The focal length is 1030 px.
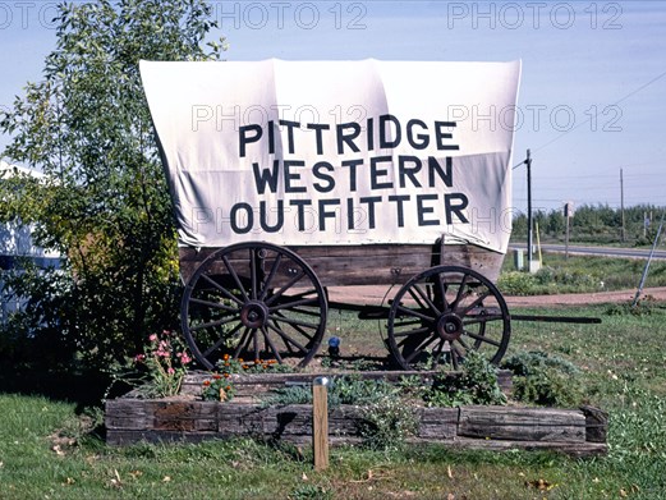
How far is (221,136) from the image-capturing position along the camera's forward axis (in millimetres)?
9961

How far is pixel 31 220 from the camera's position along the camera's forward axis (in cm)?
1120

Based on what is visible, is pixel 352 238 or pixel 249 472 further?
pixel 352 238

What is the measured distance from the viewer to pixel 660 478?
7660mm

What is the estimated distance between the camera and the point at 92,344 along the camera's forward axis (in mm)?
11358

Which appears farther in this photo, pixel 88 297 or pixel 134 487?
pixel 88 297

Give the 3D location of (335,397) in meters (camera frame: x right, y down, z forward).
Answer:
(0.02, 1.22, 8.56)

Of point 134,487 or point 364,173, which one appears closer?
point 134,487

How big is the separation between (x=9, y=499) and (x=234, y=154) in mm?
4049

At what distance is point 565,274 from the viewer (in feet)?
99.8

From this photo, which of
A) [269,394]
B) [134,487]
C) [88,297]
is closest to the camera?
[134,487]

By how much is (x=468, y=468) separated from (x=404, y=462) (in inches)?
19.3

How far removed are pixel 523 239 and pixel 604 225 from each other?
6562mm

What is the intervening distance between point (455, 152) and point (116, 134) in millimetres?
3583

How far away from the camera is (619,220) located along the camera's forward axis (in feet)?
216

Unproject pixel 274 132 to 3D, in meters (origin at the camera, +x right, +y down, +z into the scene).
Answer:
(-0.56, -1.13, 9.88)

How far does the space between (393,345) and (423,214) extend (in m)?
1.31

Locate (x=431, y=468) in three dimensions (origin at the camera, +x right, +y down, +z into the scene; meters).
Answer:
(0.75, 1.66, 7.85)

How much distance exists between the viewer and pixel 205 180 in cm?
992

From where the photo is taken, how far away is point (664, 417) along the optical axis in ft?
31.1

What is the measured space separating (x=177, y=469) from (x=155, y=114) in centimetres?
372

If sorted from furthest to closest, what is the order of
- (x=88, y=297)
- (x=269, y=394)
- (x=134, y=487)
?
(x=88, y=297)
(x=269, y=394)
(x=134, y=487)

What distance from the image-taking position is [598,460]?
8.12 meters
